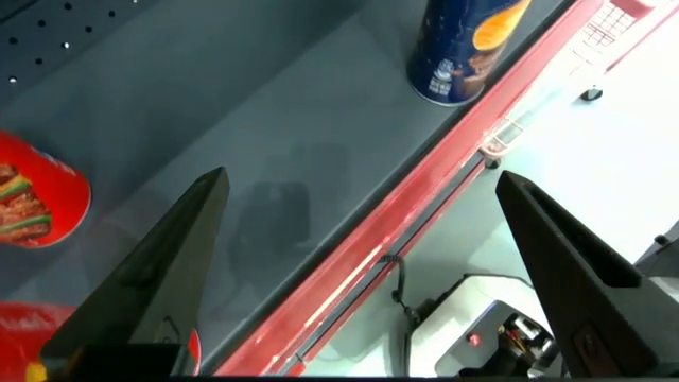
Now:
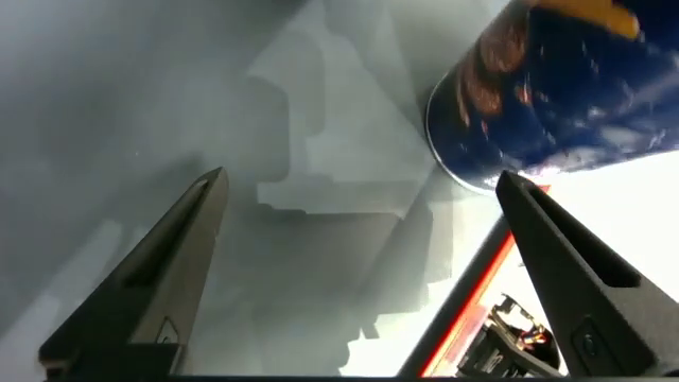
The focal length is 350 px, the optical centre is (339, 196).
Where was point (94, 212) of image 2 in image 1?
[264, 78]
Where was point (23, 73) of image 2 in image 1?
[240, 21]
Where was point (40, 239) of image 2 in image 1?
[239, 87]
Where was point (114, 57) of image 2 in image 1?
[280, 17]
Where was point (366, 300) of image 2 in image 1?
[395, 128]
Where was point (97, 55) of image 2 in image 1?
[273, 15]
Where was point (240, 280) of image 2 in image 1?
[330, 113]
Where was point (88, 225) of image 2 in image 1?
[261, 83]
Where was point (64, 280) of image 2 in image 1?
[247, 104]
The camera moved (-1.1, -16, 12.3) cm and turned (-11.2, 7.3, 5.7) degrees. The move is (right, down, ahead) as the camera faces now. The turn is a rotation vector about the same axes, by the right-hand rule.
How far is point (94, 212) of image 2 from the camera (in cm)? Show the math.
Match in image 1: (264, 78)
Lens distortion: small
Corrected for the turn = (264, 78) rotated by (11.2, -7.3, -5.7) degrees = (189, 0)
Disparity in y = 0 - 212 = -212 px
Pixels from centre = 0 - 196 = -196 px
Depth = (focal length * move down - pixels from centre * move ahead) / disparity = (350 * (-16) - (-196) * 12.3) / (-212) = (-5600 - (-2410.8)) / (-212) = -3189.2 / (-212) = 15.0 cm
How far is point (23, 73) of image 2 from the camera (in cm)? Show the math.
Match in image 1: (240, 21)
Lens distortion: small
Corrected for the turn = (240, 21) rotated by (11.2, -7.3, -5.7) degrees = (148, -72)
Disparity in y = -72 - 73 = -145 px
Pixels from centre = -72 - 196 = -268 px
Depth = (focal length * move down - pixels from centre * move ahead) / disparity = (350 * (-16) - (-268) * 12.3) / (-145) = (-5600 - (-3296.4)) / (-145) = -2303.6 / (-145) = 15.9 cm
